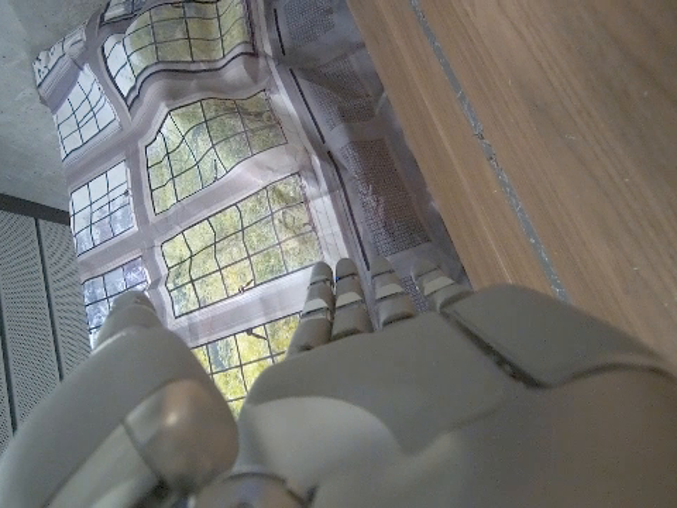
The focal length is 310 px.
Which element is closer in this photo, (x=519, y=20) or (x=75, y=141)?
(x=519, y=20)

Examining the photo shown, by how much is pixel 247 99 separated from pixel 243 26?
6.20 inches

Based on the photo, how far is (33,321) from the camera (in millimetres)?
1165

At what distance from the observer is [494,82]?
0.280m

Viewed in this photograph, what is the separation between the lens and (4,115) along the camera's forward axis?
0.946m

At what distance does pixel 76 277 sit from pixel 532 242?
6.148ft

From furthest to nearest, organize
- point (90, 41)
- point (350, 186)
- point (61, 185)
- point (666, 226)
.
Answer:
point (61, 185)
point (90, 41)
point (350, 186)
point (666, 226)

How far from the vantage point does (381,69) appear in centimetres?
60.9

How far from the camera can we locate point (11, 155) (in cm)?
109.0

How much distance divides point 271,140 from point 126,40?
1.413 feet

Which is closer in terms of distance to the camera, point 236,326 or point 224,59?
point 236,326

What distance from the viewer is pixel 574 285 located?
0.281m

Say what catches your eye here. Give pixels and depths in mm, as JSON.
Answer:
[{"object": "table", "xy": [586, 168], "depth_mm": 222}]

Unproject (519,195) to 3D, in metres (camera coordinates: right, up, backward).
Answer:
(0.159, 0.048, -0.308)

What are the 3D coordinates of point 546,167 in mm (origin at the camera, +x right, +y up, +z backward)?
(151, 59, -258)

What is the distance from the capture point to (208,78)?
66.7cm

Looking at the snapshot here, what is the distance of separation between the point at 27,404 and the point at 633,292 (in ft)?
5.491

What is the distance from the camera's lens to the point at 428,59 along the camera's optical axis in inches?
15.38
